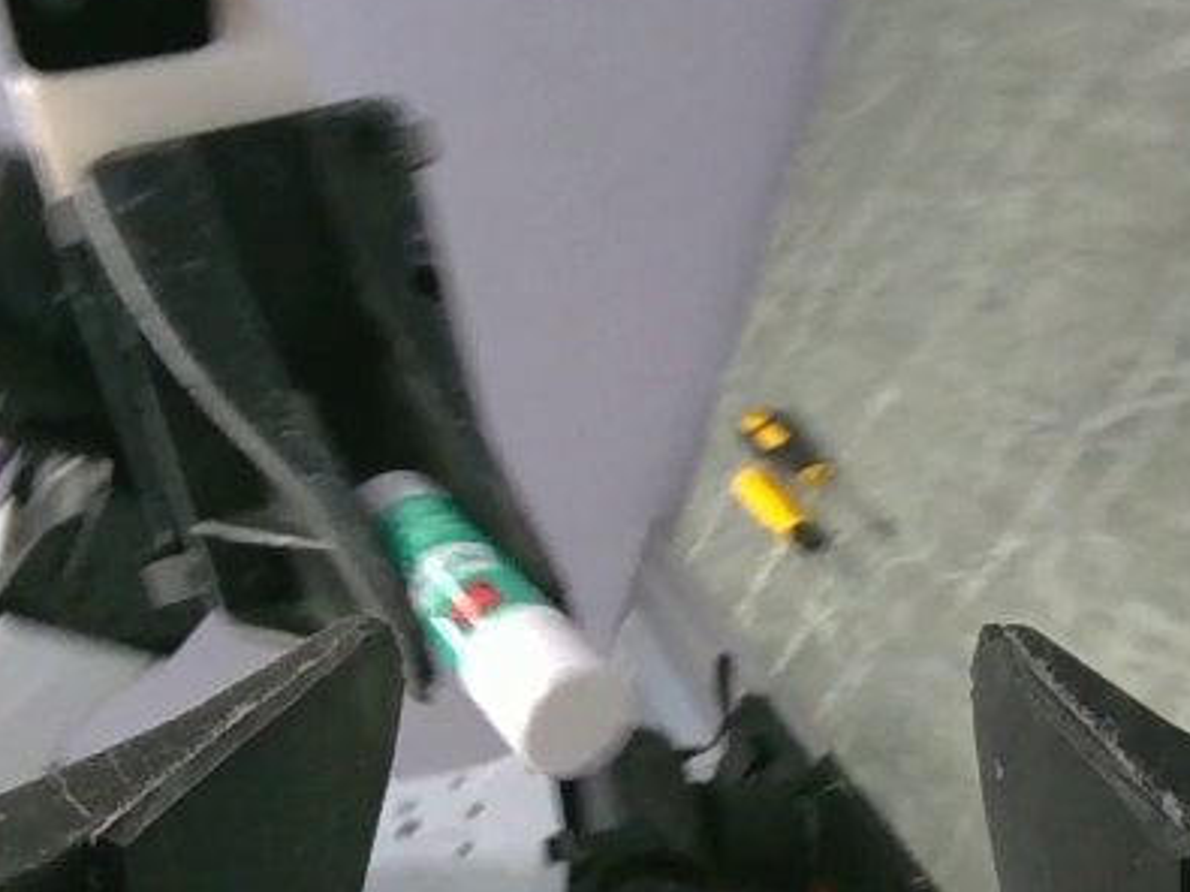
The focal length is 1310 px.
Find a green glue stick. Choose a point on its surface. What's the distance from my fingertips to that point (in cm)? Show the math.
Where the fingertips would meet: pixel (689, 644), depth: about 14.9 cm
Green glue stick: pixel (552, 697), depth: about 19.9 cm
Forward = object depth - fingertip depth = 19.9 - 14.9 = 5.0 cm
Right of the fingertips: about -2.3 cm
Down from the fingertips: about 1.5 cm
Total distance = sqrt(forward^2 + right^2 + down^2) = sqrt(5.0^2 + (-2.3)^2 + 1.5^2) = 5.7 cm
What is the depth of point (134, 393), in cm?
28.1
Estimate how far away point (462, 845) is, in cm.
57.6
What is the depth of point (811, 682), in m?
0.71
